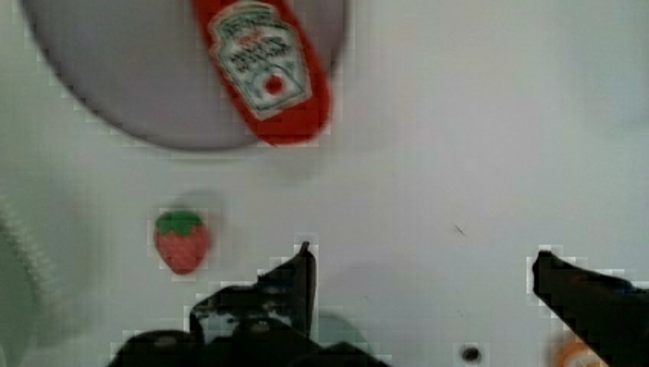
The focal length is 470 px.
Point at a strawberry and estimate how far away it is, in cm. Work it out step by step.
Position in the image: (181, 240)
Edge pixels: (182, 210), (182, 274)
Apparent span = 274 − 210 = 64 px
True span ≈ 5.2 cm
Distance = focal length × true span ÷ apparent span = 470 × 5.2 ÷ 64 = 38.2 cm
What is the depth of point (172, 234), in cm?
37.4
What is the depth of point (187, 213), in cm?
39.0
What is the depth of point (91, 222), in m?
0.398
